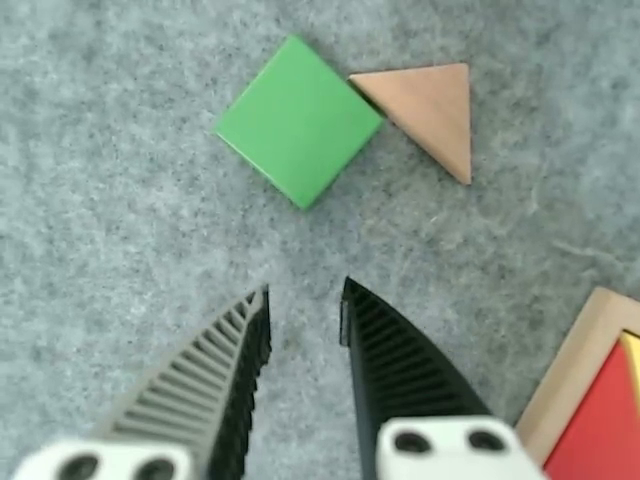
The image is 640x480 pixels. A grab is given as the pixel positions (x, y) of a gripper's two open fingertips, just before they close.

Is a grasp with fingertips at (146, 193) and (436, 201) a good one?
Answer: No

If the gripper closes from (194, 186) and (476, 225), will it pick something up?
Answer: No

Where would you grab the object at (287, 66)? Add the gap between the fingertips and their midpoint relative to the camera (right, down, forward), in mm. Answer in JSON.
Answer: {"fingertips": [[200, 153], [486, 105]], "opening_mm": 87, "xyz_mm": [8, -34, 136]}

